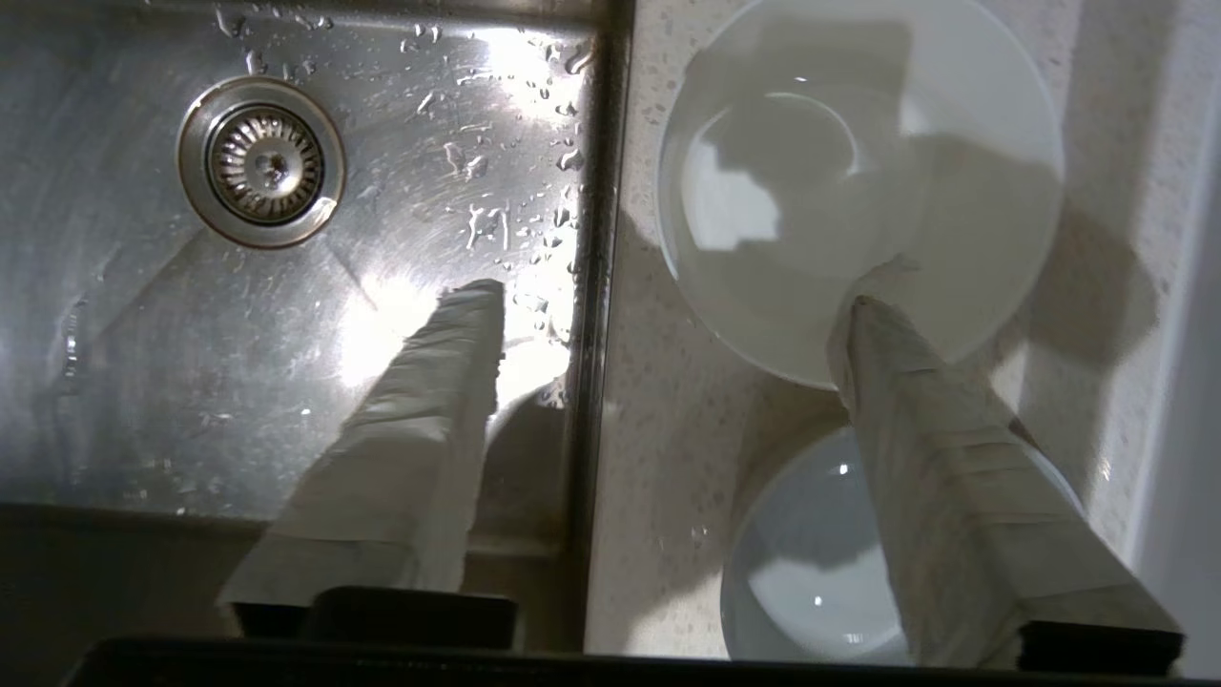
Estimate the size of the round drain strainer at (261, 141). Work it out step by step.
Actual size ~ 12.1 cm
Edges: (261, 77), (261, 246)
Apparent size = 246 - 77 = 169 px
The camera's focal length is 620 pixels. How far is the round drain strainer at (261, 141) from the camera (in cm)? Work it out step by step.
Distance from the camera = focal length * actual size / apparent size = 620 * 12.1 / 169 = 44.4 cm
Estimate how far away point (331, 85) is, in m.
0.44
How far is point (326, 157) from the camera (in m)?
0.45
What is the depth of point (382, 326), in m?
0.46
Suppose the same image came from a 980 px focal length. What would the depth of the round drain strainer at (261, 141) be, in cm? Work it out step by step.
Distance from the camera = focal length * actual size / apparent size = 980 * 12.1 / 169 = 70.2 cm
